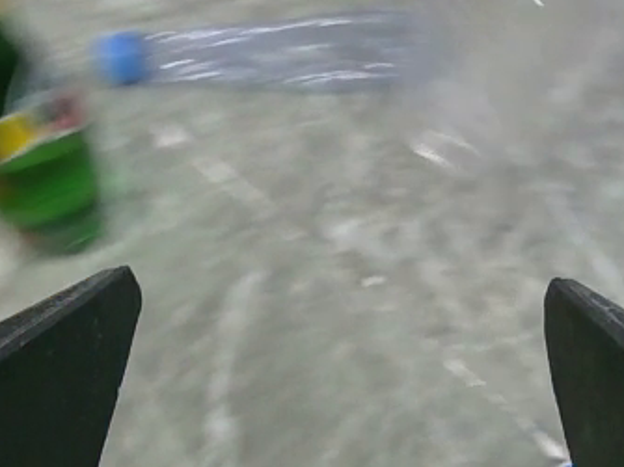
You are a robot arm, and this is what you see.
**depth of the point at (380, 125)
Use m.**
0.497 m

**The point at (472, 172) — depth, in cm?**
48.5 cm

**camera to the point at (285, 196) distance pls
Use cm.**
46.6 cm

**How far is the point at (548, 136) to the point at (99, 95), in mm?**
309 mm

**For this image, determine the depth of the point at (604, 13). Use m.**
0.568 m

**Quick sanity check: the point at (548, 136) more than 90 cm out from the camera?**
no

